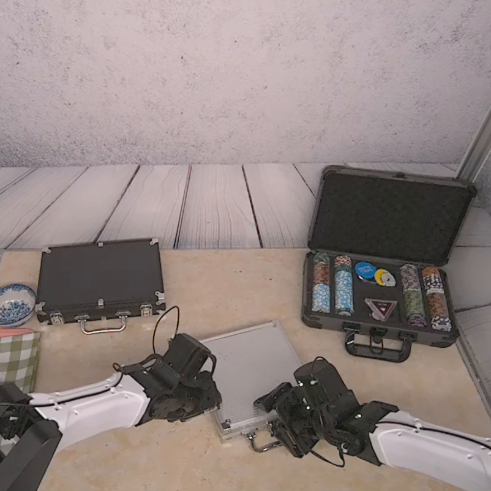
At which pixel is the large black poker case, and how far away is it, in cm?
(376, 274), 110.0 cm
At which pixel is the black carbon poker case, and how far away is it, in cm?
(103, 284), 108.7 cm
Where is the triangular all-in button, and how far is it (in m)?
(381, 310), 1.046 m
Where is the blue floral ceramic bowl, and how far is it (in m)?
(11, 305), 1.104 m
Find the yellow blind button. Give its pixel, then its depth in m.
(382, 277), 1.099 m
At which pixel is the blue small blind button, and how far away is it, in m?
(365, 270), 1.114 m
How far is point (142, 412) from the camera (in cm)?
63.0
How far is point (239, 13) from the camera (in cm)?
84.2
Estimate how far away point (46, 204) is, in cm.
115.5
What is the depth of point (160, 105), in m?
0.972
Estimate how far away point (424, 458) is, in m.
0.554
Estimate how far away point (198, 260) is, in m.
1.224
